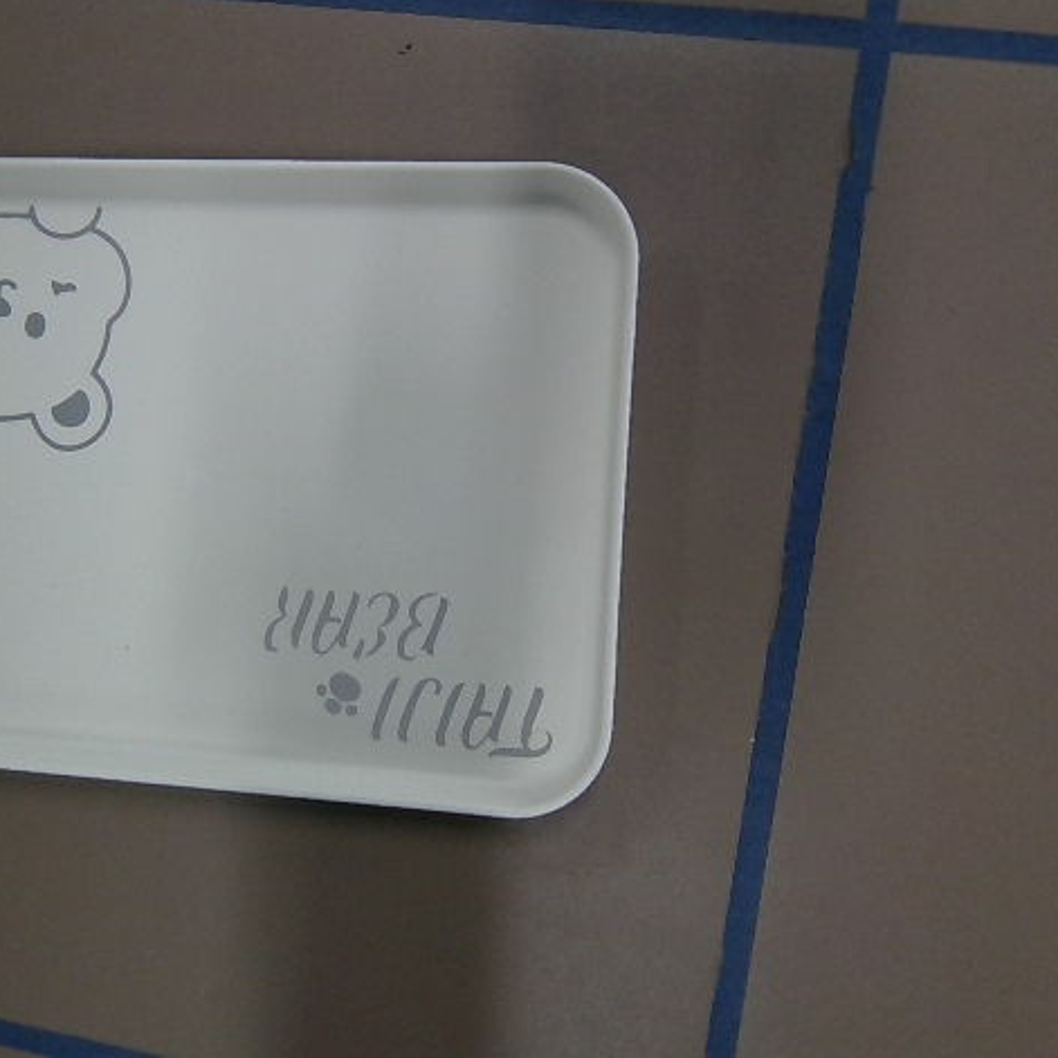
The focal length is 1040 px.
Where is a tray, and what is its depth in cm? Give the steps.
Location: (219, 475)
Edges: (190, 787), (223, 163)
Apparent size = sqrt((223 - 190)^2 + (787 - 163)^2) = 625 px
Physical size ≈ 22.4 cm
Depth = focal length * physical size / apparent size = 1040 * 22.4 / 625 = 37.3 cm
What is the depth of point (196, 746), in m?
0.377
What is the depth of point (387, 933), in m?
0.369
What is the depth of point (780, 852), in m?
0.352
